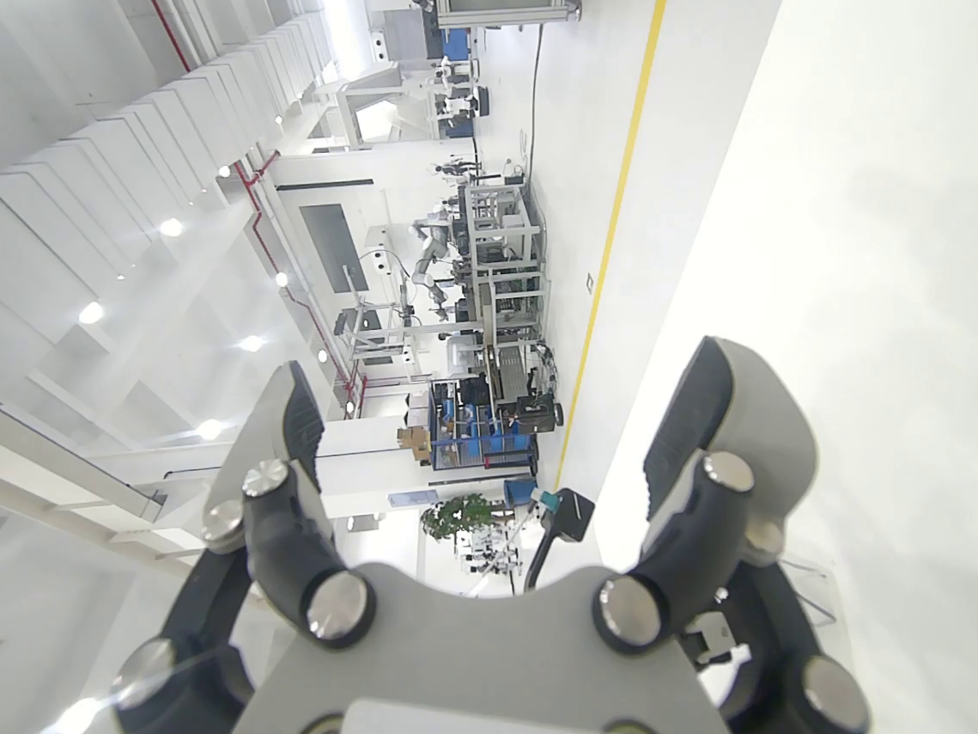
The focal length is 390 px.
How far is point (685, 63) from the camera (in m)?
1.496
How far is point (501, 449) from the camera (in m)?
5.572
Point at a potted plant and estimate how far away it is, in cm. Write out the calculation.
Location: (467, 511)
Edge pixels: (422, 527), (491, 504)
Span in the image = sqrt((491 - 422)^2 + (527 - 504)^2) = 73 px
True span ≈ 115.6 cm
Distance from the camera = focal length * true span / span in the image = 390 * 115.6 / 73 = 617.6 cm
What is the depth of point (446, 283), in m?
4.395
